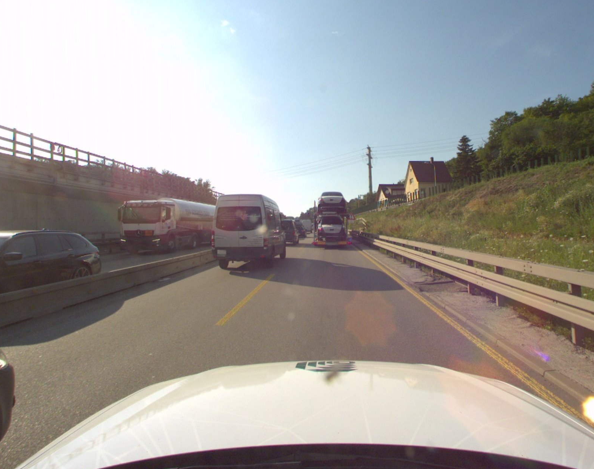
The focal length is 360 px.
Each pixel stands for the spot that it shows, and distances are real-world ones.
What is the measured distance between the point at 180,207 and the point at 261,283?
1567 cm

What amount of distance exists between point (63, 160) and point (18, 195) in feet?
10.0

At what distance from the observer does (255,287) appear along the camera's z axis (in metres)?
9.14

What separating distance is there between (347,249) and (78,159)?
17742 millimetres

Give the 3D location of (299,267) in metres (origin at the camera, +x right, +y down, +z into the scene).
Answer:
(0.13, 1.19, 13.16)

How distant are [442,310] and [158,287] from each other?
689cm

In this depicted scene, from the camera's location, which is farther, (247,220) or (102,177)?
(102,177)

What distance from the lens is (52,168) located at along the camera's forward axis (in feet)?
70.4

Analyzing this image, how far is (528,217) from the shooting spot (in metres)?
19.9

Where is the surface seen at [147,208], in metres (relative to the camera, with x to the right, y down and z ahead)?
(-8.90, -1.54, 22.37)

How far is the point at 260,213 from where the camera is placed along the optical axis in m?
12.0

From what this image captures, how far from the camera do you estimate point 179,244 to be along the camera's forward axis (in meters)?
22.7

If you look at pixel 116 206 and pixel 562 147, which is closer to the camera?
pixel 116 206

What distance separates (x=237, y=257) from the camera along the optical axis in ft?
39.2

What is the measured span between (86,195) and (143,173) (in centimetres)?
701

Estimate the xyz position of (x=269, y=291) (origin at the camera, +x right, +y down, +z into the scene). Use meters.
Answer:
(-0.61, 1.32, 8.57)

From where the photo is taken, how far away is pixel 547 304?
4.33 m

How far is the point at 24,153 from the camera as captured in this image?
1950cm

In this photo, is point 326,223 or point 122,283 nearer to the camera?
point 122,283

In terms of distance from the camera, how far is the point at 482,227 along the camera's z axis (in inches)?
963

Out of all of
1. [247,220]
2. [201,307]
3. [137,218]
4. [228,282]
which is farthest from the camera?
[137,218]

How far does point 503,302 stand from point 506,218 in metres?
17.7

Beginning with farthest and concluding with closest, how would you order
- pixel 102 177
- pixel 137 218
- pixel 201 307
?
pixel 102 177 > pixel 137 218 > pixel 201 307
